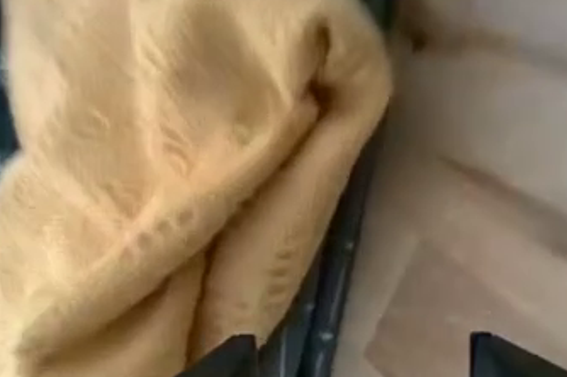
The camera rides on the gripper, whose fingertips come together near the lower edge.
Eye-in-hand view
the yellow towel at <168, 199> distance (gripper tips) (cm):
8
